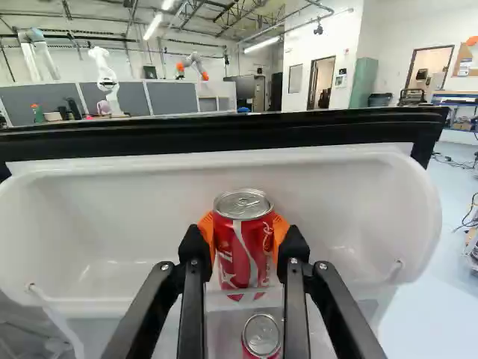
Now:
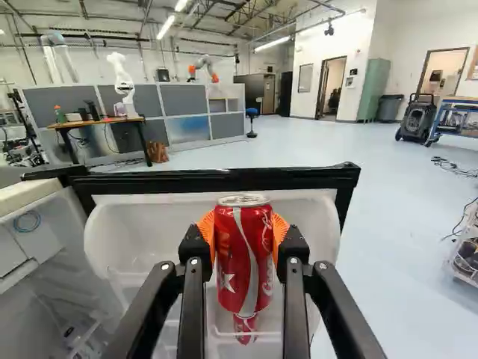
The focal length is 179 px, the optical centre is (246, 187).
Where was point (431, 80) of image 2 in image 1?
[417, 78]
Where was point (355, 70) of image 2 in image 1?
[344, 70]
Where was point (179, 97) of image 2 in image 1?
[168, 95]
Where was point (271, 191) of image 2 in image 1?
[302, 148]
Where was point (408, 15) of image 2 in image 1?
[394, 14]
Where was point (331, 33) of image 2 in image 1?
[320, 32]
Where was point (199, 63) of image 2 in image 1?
[187, 60]
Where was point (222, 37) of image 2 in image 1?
[211, 39]
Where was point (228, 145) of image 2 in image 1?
hidden
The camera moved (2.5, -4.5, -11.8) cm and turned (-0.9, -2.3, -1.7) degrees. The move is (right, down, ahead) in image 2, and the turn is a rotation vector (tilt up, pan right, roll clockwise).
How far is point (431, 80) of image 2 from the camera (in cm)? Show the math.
In image 1: (417, 78)
Lens distortion: too large to triangulate
Depth by eye: about 486.4 cm
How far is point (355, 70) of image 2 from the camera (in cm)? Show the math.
In image 1: (344, 70)
Lens distortion: small
Corrected for the turn = (344, 70) rotated by (0.9, 2.3, 1.7) degrees = (358, 66)
Parallax in y = 66 - 70 = -4 px, too small to triangulate
Depth by eye: about 554.9 cm
